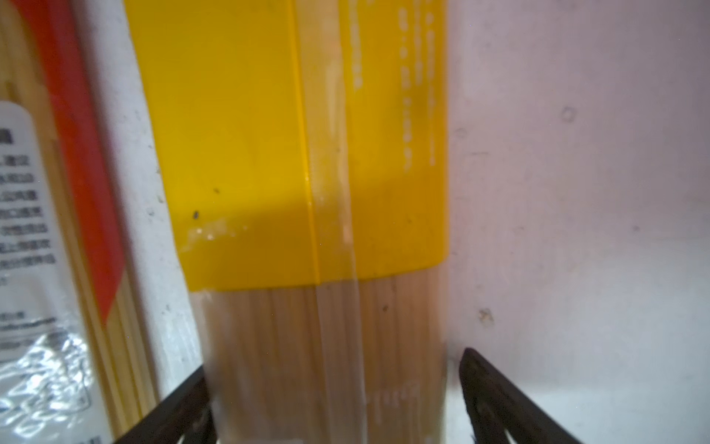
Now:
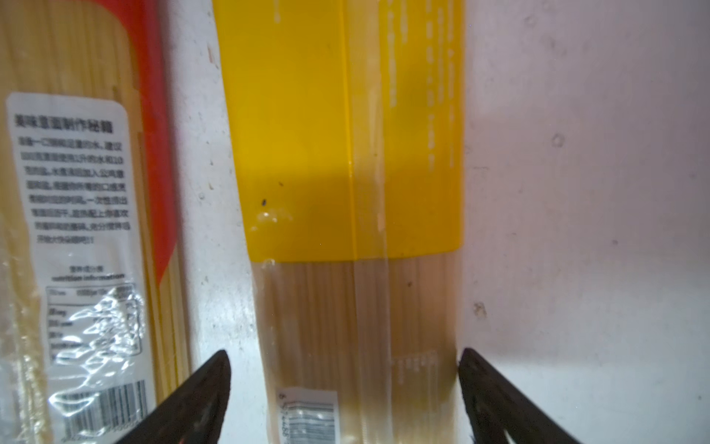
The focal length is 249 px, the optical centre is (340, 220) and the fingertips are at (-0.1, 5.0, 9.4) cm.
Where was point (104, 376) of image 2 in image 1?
[45, 440]
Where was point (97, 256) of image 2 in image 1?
[15, 301]
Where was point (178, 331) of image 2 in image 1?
[139, 371]
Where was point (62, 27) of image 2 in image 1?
out of view
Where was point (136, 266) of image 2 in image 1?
[71, 306]
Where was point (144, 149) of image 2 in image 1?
[62, 160]
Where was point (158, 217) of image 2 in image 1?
[94, 242]
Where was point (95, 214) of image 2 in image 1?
[4, 249]
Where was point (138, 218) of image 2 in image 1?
[65, 248]
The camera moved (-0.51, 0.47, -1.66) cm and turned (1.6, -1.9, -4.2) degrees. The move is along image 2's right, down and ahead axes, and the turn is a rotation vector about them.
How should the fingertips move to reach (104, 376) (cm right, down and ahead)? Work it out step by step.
Same point in image 1: (45, 440)
Lens distortion: small
Without the rotation = (45, 440) rotated by (-1.6, 1.9, 4.2) degrees = (42, 422)
Parallax in x = 42 - 104 = -62 px
Pixels from centre = 42 - 340 = -298 px
Depth = (focal length · move right - pixels from centre · move ahead) / parallax = (249 · (-0.51) - (-298) · (-1.66)) / (-62) = (-126.99 - 494.68) / (-62) = -621.67 / (-62) = 10.0 cm
Right of the camera ≈ -9.5 cm
Down from the camera ≈ 5.9 cm
Offset = (right, down, depth) - fingertips = (-9.5, 5.9, 10.0) - (-0.1, 5.0, 9.4) = (-9.4, 0.9, 0.6) cm
If I closed now, would that point be between the fingertips? no
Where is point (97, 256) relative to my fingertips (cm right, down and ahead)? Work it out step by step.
Same point in image 1: (15, 301)
Lens distortion: small
Without the rotation = (15, 301) rotated by (-1.6, 1.9, 4.2) degrees = (29, 282)
Parallax in x = 29 - 97 = -68 px
Pixels from centre = 29 - 340 = -311 px
Depth = (focal length · move right - pixels from centre · move ahead) / parallax = (249 · (-0.51) - (-311) · (-1.66)) / (-68) = (-126.99 - 516.26) / (-68) = -643.25 / (-68) = 9.5 cm
Right of the camera = (x - centre x) · depth / focal length = (97 - 340) · 9.5 / 249 = -9.3 cm
Down from the camera = (y - centre y) · depth / focal length = (256 - 220) · 9.5 / 249 = 1.4 cm
Offset = (right, down, depth) - fingertips = (-9.3, 1.4, 9.5) - (-0.1, 5.0, 9.4) = (-9.2, -3.6, 0.1) cm
If I closed now, would that point be between the fingertips? no
